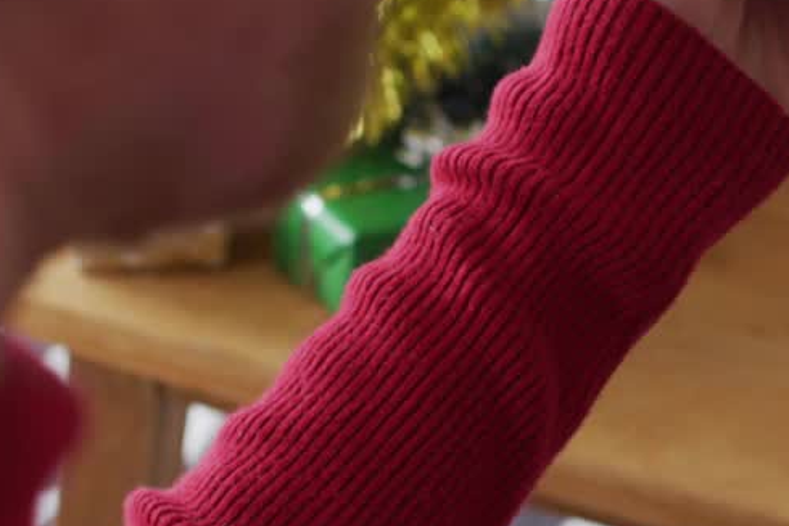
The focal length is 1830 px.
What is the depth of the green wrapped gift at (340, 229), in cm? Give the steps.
Edges: (398, 160), (290, 281)
Real size ≈ 8.0 cm
Size in pixels = sqrt((398 - 290)^2 + (281 - 160)^2) = 162 px
Depth = focal length * real size / size in pixels = 1830 * 8.0 / 162 = 90.4 cm
